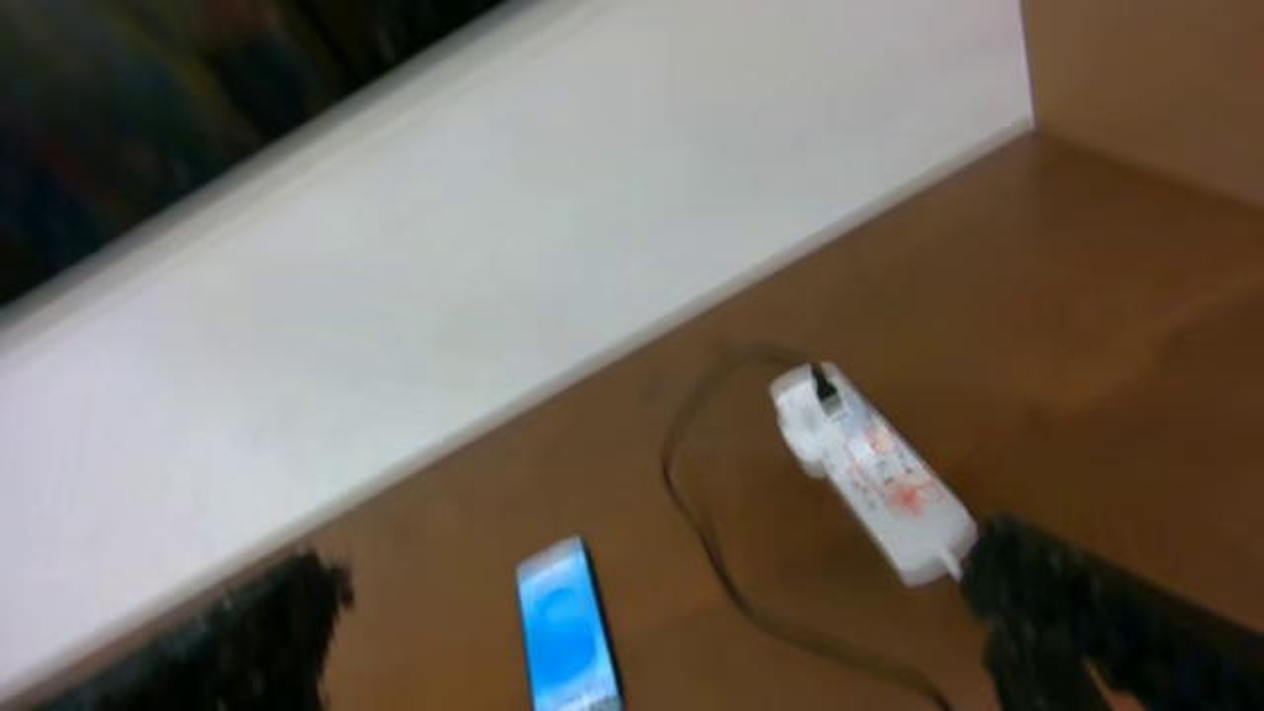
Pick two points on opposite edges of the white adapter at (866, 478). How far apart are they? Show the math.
Physical size ≈ 6.8 cm
Edge pixels: (844, 498), (906, 443)
Size in the image = sqrt((906 - 844)^2 + (498 - 443)^2) = 83 px
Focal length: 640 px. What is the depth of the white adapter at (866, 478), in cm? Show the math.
Distance = focal length * physical size / size in the image = 640 * 6.8 / 83 = 52.4 cm
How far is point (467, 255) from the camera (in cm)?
67.7
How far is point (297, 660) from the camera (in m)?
0.086
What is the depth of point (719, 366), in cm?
69.7
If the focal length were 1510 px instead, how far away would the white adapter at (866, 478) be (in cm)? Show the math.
Distance = focal length * physical size / size in the image = 1510 * 6.8 / 83 = 123.7 cm
